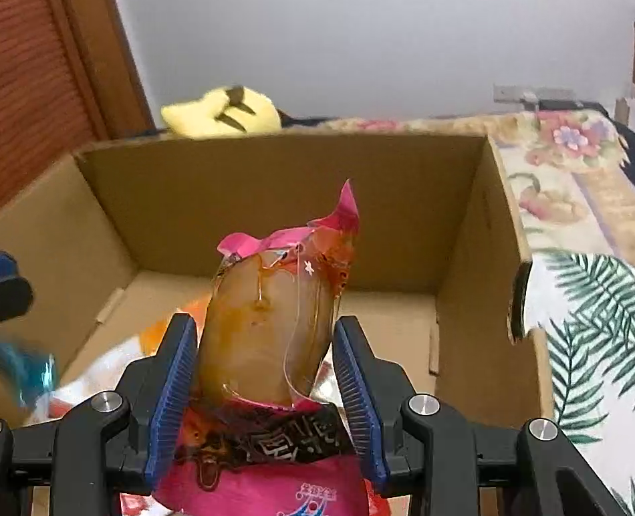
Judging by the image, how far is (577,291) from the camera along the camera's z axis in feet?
0.876

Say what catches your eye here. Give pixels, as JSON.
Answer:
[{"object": "pink-and-clear snack pouch", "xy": [275, 345]}, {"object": "leaf-print cover", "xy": [629, 365]}]

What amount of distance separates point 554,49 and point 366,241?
1872mm

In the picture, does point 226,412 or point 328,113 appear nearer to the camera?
point 226,412

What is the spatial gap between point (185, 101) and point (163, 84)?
0.159m

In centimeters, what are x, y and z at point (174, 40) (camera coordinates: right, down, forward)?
(-70.8, -110.1, 178.3)

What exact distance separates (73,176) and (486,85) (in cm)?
188.6

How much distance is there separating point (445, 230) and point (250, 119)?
2.679 feet

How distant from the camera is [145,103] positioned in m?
1.953

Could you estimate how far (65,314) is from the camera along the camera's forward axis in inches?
10.77

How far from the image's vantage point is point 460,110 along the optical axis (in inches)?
71.53

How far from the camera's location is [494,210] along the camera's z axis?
17.8 cm

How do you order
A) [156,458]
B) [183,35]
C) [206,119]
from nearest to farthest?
[156,458], [206,119], [183,35]

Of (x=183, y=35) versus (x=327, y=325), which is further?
(x=183, y=35)

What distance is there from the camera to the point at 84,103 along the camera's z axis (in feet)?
3.122

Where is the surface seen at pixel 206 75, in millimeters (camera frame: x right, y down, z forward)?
(-559, -935, 1912)

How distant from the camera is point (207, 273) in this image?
1.083ft

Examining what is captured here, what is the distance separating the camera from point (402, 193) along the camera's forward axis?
24.2 centimetres
